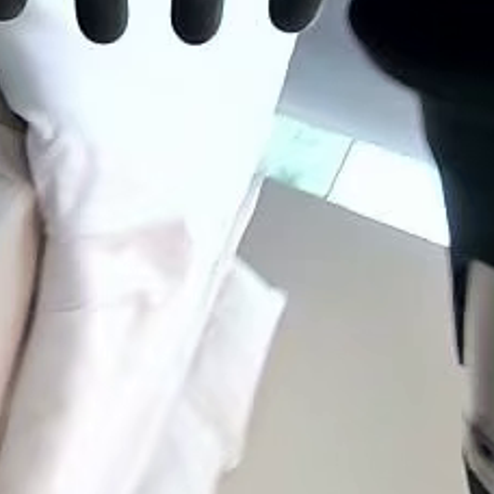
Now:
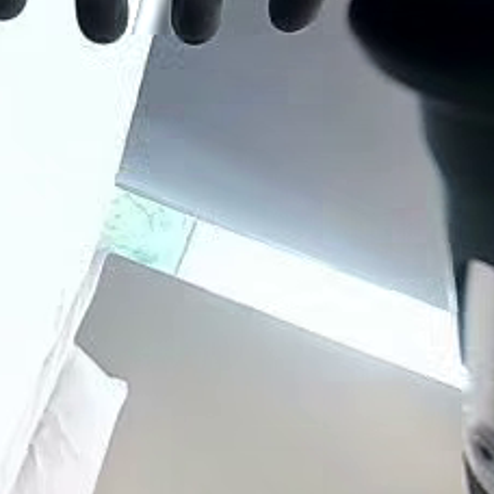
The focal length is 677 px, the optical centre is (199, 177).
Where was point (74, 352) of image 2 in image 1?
[235, 264]
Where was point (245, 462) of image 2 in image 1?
[393, 369]
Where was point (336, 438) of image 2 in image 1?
hidden
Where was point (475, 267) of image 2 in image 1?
on the gripper
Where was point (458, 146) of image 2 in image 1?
on the gripper
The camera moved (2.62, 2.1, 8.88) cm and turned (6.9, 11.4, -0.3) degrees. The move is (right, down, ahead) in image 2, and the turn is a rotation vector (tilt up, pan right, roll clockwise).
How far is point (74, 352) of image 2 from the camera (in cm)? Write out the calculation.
In image 1: (235, 264)
Lens distortion: small
Corrected for the turn = (235, 264) rotated by (-6.9, -11.4, 0.3) degrees = (98, 350)
Shift in x = 98 - 74 = 24 px
Pixels from centre = 98 - 199 = -101 px
Depth = (focal length × move right - pixels from centre × move ahead) / shift = (677 × 2.62 - (-101) × 8.88) / 24 = (1773.74 - (-896.88)) / 24 = 2670.62 / 24 = 111.3 cm
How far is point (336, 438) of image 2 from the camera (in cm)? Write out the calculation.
In image 1: hidden, so can't triangulate
Depth ≈ 126.5 cm
